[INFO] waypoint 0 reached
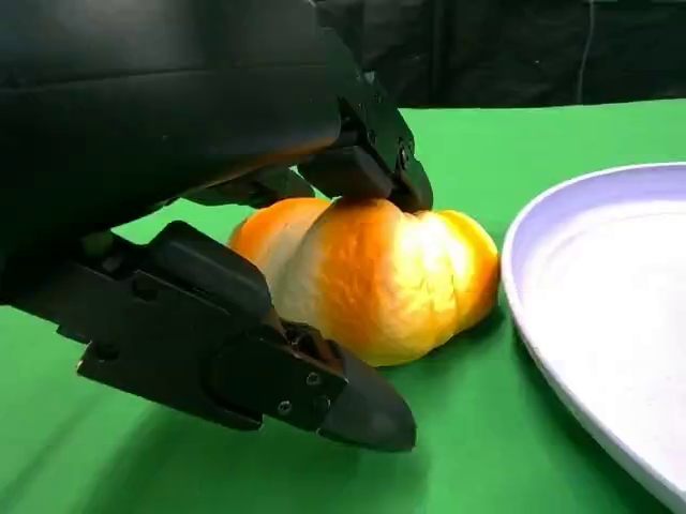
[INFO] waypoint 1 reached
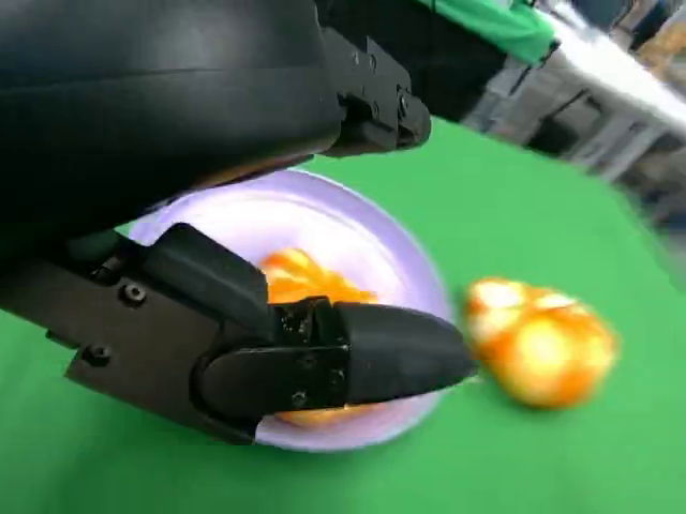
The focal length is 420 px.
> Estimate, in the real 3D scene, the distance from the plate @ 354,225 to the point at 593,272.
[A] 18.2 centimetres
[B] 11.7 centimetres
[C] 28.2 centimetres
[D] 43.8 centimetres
[C] 28.2 centimetres
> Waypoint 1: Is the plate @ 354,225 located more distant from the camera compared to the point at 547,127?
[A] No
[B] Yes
[A] No
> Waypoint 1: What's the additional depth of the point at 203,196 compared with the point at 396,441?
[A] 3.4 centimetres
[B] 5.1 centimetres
[B] 5.1 centimetres
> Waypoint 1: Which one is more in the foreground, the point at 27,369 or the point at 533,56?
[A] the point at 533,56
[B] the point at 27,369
[B] the point at 27,369
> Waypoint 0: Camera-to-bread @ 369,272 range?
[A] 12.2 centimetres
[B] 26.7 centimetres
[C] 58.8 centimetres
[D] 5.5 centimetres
[A] 12.2 centimetres
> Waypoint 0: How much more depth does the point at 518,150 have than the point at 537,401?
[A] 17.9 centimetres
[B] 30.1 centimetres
[A] 17.9 centimetres
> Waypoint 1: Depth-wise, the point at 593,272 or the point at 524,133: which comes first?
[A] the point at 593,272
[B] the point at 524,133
[A] the point at 593,272
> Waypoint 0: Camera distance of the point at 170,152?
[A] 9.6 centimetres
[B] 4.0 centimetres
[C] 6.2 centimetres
[C] 6.2 centimetres
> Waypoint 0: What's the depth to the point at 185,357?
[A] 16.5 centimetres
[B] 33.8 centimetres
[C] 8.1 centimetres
[C] 8.1 centimetres
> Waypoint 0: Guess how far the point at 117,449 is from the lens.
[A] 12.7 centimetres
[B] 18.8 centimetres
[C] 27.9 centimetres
[A] 12.7 centimetres
